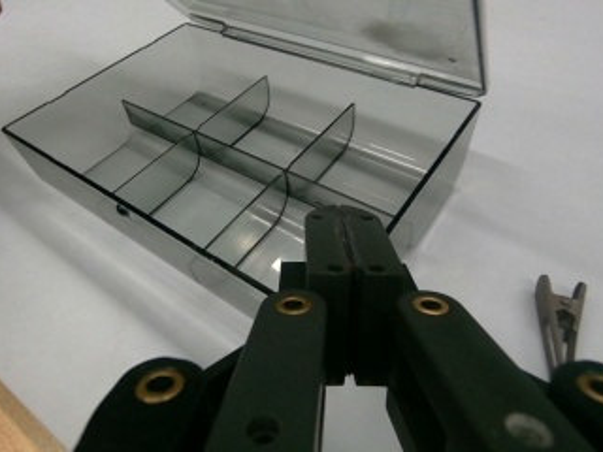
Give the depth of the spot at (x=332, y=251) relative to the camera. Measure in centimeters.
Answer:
8.5
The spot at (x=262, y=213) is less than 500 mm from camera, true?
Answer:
yes
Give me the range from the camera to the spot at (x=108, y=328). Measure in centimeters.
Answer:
16.8
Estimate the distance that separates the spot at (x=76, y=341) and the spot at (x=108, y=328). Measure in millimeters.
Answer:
13
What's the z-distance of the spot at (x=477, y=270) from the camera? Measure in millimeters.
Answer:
170
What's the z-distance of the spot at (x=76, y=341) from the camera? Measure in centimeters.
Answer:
16.6
